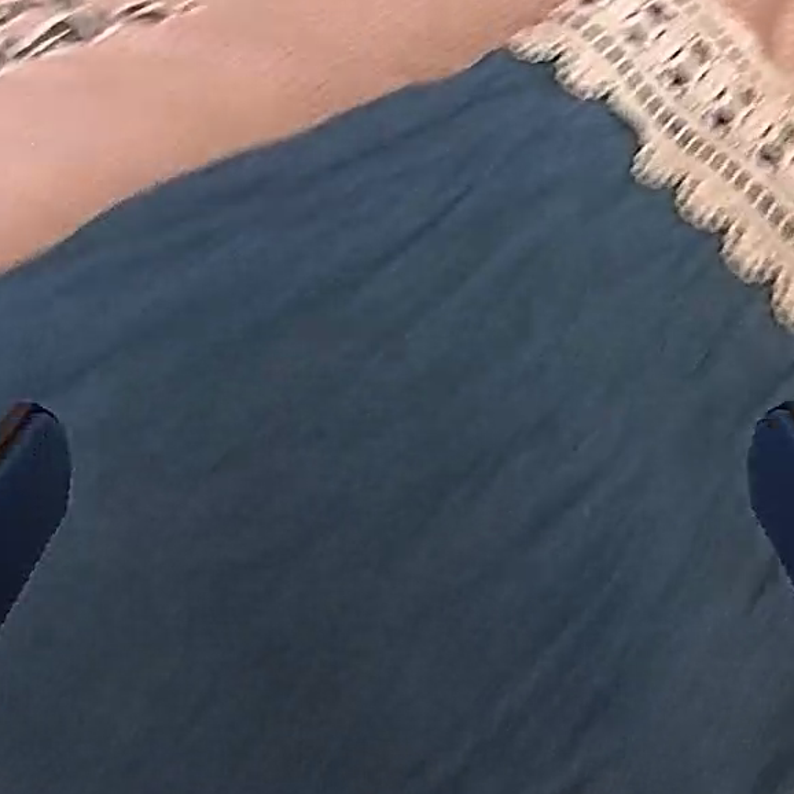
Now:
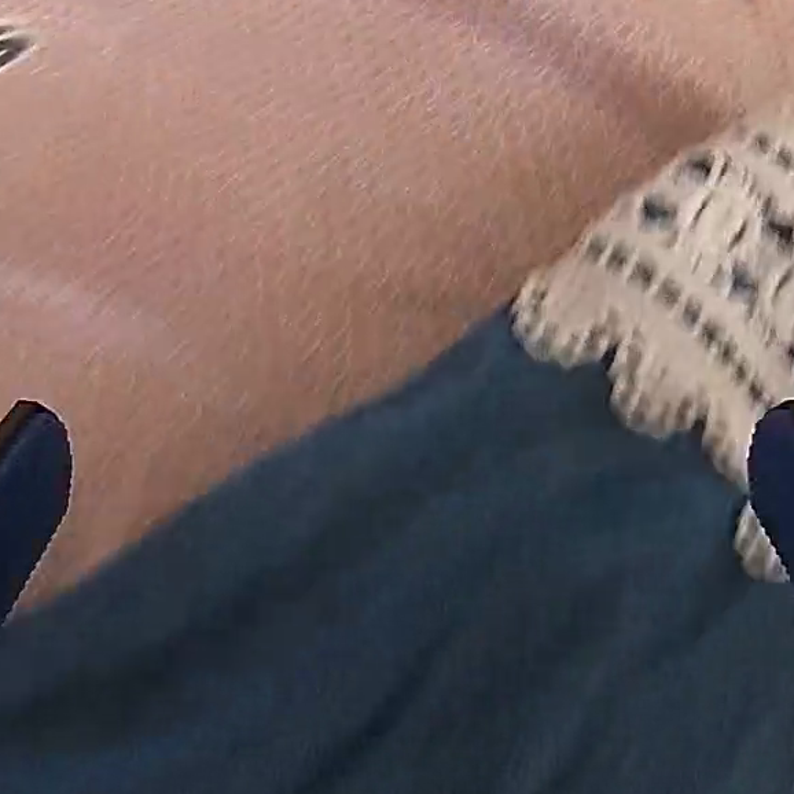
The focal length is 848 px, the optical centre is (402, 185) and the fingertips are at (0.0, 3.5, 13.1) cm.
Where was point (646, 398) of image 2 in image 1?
[576, 80]
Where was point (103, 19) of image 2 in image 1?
out of view
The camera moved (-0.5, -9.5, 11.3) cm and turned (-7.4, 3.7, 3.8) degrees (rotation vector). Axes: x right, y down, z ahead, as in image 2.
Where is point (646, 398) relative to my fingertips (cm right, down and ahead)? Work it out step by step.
In image 1: (576, 80)
Lens distortion: large, but it has little effect on this depth
Without the rotation = (576, 80) rotated by (7.4, -3.7, -3.8) degrees = (512, -42)
Shift in y = -42 - 398 = -440 px
Pixels from centre = -42 - 185 = -227 px
Depth = (focal length * move down - pixels from centre * move ahead) / shift = (848 * (-9.5) - (-227) * 11.3) / (-440) = (-8056 - (-2565.1)) / (-440) = -5490.9 / (-440) = 12.5 cm
Right of the camera ≈ 3.8 cm
Down from the camera ≈ 3.3 cm
Offset = (right, down, depth) - fingertips = (3.8, 3.3, 12.5) - (0.0, 3.5, 13.1) = (3.8, -0.2, -0.6) cm
Between the fingers? maybe
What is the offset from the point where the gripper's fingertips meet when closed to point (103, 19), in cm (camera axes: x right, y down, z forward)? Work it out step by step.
In image 1: out of view, so can't triangulate
Depth by eye ≈ 19.6 cm
Right of the camera ≈ -7.3 cm
Down from the camera ≈ -4.0 cm
Offset = (right, down, depth) - fingertips = (-7.3, -4.0, 19.6) - (0.0, 3.5, 13.1) = (-7.3, -7.5, 6.5) cm
Between the fingers? no
